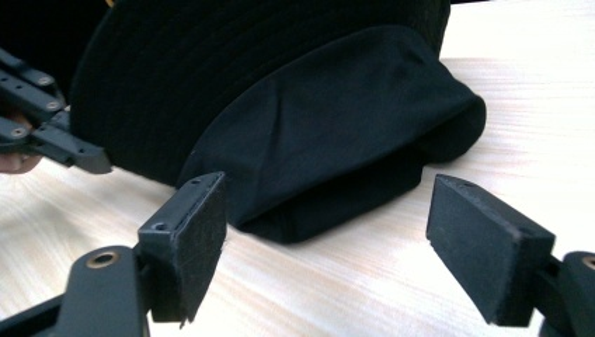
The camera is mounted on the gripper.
Q: In this photo, does the spot at <529, 42> lie less than 24 cm from the point the shot was taken from? (yes/no)
A: no
Q: For the spot at <542, 139> and the spot at <348, 34>, which is farther from the camera?
A: spot at <542, 139>
Q: what depth is the spot at <192, 277> at
Use cm.
A: 7.3
Q: How far does the spot at <296, 249> lie from the point of view of this shot? Use cm.
A: 19.9
Q: How far away does the spot at <285, 77> sit from the point where this was shot? Use cm.
A: 18.5
Q: How far is the spot at <244, 179> from me, looking through this camera? Use cm.
A: 19.0
Q: How far apart are the spot at <529, 42> and the spot at <244, 179> in real space, point to point? Use cm.
A: 31.6
